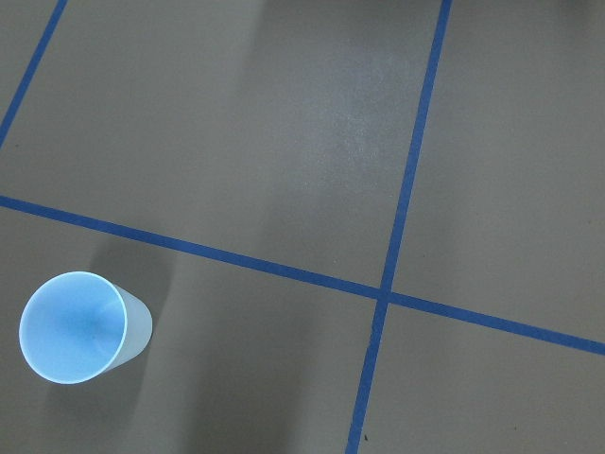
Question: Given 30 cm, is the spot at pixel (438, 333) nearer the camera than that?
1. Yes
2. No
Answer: 2. No

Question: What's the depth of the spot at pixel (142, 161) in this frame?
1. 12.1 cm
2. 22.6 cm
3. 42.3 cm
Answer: 3. 42.3 cm

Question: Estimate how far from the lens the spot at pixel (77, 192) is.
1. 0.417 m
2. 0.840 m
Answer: 1. 0.417 m

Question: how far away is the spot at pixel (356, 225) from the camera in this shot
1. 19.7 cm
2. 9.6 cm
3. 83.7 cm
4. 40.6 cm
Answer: 4. 40.6 cm

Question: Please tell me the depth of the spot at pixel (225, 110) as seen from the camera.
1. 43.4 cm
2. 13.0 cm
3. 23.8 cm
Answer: 1. 43.4 cm

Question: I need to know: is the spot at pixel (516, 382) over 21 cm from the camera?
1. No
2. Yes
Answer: 2. Yes

